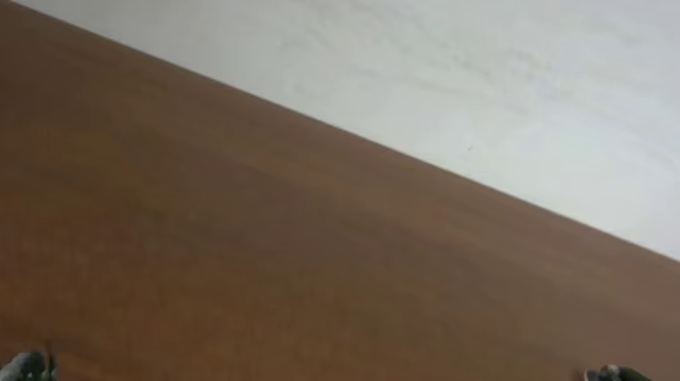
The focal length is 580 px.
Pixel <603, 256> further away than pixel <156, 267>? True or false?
True.

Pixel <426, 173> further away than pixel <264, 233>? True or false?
True.

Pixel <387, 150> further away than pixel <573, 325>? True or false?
True.

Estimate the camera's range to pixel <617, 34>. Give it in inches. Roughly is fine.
22 inches.

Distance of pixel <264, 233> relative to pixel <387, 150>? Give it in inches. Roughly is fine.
9 inches.

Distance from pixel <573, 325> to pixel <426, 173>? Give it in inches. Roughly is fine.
8 inches.

